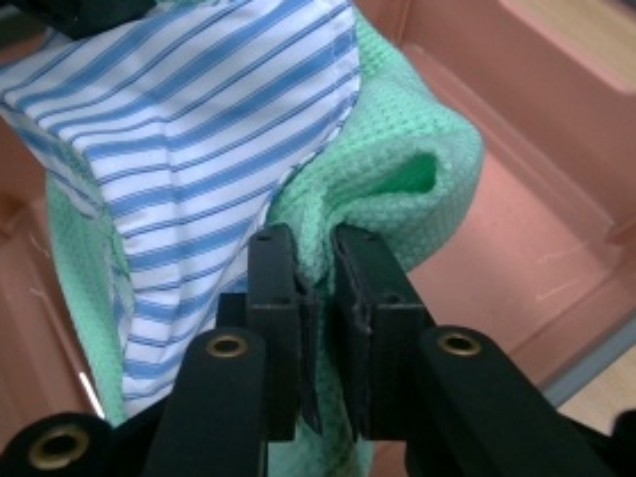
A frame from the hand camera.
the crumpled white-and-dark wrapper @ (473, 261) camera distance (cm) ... no crumpled white-and-dark wrapper in this image
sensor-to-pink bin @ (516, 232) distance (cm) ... 23.5
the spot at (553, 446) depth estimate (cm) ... 5.4
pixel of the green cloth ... (380, 187)
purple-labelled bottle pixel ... not in this picture
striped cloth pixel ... (198, 139)
